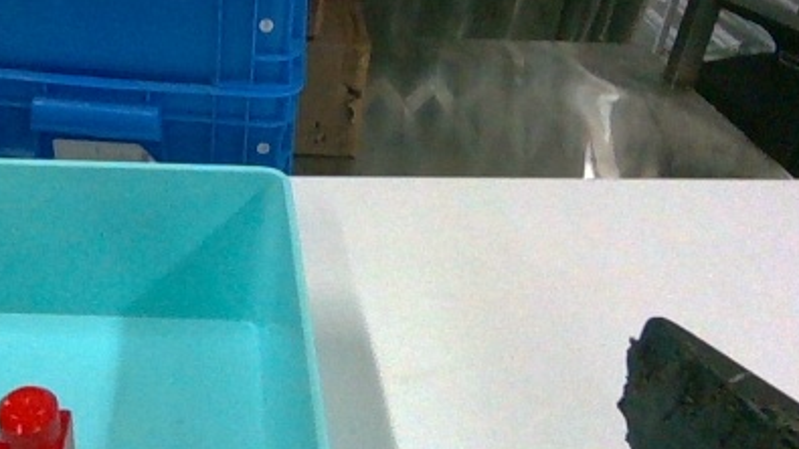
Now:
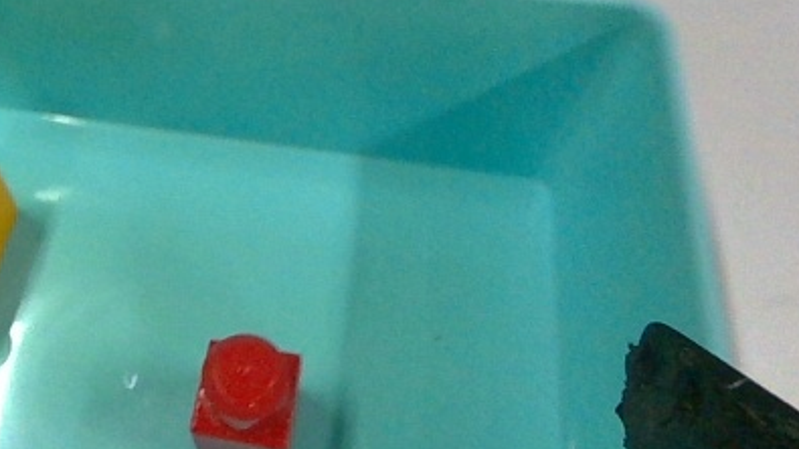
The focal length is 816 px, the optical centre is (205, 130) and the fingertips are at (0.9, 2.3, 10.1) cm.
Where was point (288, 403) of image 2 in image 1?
[59, 435]
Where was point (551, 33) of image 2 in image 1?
[223, 197]
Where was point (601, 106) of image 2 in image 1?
[267, 253]
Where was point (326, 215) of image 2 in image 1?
[97, 353]
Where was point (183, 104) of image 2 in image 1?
out of view
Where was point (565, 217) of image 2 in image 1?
[265, 340]
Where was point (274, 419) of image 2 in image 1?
[49, 447]
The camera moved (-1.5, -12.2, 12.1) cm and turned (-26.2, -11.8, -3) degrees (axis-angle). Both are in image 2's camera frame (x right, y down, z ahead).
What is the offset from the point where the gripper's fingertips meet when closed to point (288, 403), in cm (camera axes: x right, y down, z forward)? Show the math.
Match in image 1: (59, 435)
Lens distortion: small
With the camera's turn undone = (59, 435) rotated by (26.2, 11.8, 3) degrees = (230, 43)
Shift in y = 43 - 403 = -360 px
Pixels from centre = 43 - 130 = -87 px
Depth = (focal length * move down - pixels from centre * move ahead) / shift = (816 * (-12.2) - (-87) * 12.1) / (-360) = (-9955.2 - (-1052.7)) / (-360) = -8902.5 / (-360) = 24.7 cm
Right of the camera = (x - centre x) * depth / focal length = (288 - 205) * 24.7 / 816 = 2.5 cm
Down from the camera = (y - centre y) * depth / focal length = (403 - 130) * 24.7 / 816 = 8.3 cm
From the fingertips = (right, down, depth) - fingertips = (2.5, 8.3, 24.7) - (0.9, 2.3, 10.1) = (1.6, 6.0, 14.6) cm
If I closed now, would that point be between the fingertips? no
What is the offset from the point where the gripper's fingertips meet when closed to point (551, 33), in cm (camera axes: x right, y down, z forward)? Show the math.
Match in image 1: (223, 197)
Lens distortion: small
With the camera's turn undone = (223, 197) rotated by (26.2, 11.8, 3) degrees = (412, -191)
Shift in y = -191 - 33 = -224 px
Pixels from centre = -191 - 130 = -321 px
Depth = (focal length * move down - pixels from centre * move ahead) / shift = (816 * (-12.2) - (-321) * 12.1) / (-224) = (-9955.2 - (-3884.1)) / (-224) = -6071.1 / (-224) = 27.1 cm
Right of the camera = (x - centre x) * depth / focal length = (551 - 205) * 27.1 / 816 = 11.5 cm
Down from the camera = (y - centre y) * depth / focal length = (33 - 130) * 27.1 / 816 = -3.2 cm
From the fingertips = (right, down, depth) - fingertips = (11.5, -3.2, 27.1) - (0.9, 2.3, 10.1) = (10.6, -5.5, 17.0) cm
If I closed now, would that point be between the fingertips? no
